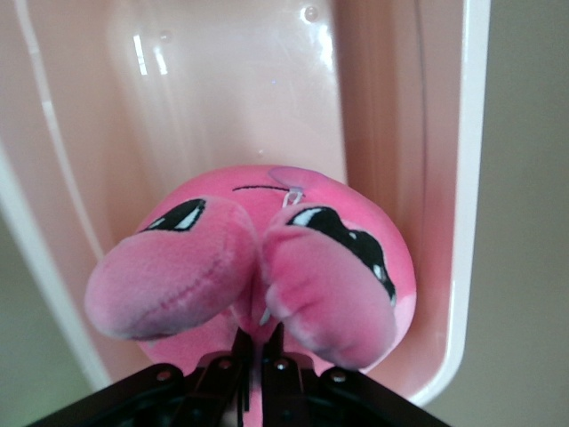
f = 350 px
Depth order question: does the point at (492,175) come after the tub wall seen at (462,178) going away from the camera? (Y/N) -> Y.
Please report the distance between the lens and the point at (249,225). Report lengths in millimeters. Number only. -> 127
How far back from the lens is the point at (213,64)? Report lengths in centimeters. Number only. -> 27.1
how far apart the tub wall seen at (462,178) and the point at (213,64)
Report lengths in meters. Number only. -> 0.203
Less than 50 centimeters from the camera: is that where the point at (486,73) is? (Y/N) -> Y.
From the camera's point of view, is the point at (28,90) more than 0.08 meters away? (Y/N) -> Y.
